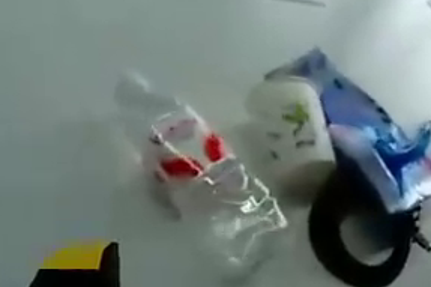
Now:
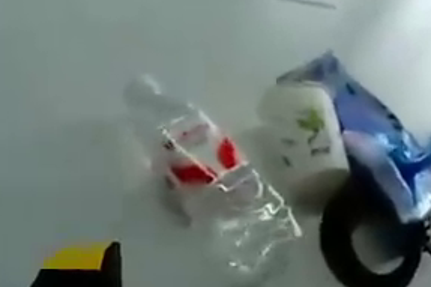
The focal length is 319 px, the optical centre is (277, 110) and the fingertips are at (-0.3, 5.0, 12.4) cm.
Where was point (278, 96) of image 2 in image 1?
[264, 92]
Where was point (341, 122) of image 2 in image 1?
[327, 116]
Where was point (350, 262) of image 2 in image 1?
[339, 252]
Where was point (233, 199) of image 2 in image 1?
[219, 191]
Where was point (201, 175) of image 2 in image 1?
[188, 168]
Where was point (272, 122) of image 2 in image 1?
[259, 117]
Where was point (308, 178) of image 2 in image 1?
[294, 170]
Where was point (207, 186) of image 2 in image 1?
[193, 179]
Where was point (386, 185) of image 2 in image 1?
[372, 176]
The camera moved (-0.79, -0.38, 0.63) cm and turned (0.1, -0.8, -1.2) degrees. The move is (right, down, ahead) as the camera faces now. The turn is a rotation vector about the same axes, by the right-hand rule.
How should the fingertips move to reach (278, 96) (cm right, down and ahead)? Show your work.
Match in image 1: (264, 92)
Lens distortion: small
Without the rotation = (264, 92) rotated by (-0.1, 0.8, 1.2) degrees = (269, 92)
Disparity in x = 269 - 278 = -9 px, too small to triangulate
Depth: about 27.2 cm
Right of the camera = (x - centre x) * depth / focal length = (278 - 277) * 27.2 / 319 = 0.1 cm
Down from the camera = (y - centre y) * depth / focal length = (96 - 110) * 27.2 / 319 = -1.2 cm
Offset = (right, down, depth) - fingertips = (0.1, -1.2, 27.2) - (-0.3, 5.0, 12.4) = (0.4, -6.2, 14.8) cm
If I closed now, would that point be between the fingertips? no
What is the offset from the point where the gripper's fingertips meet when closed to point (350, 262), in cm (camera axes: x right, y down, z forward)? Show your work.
Match in image 1: (339, 252)
Lens distortion: too large to triangulate
Depth: about 23.7 cm
Right of the camera: about 6.1 cm
Down from the camera: about 12.5 cm
Offset = (right, down, depth) - fingertips = (6.1, 12.5, 23.7) - (-0.3, 5.0, 12.4) = (6.4, 7.5, 11.3) cm
If I closed now, would that point be between the fingertips? no
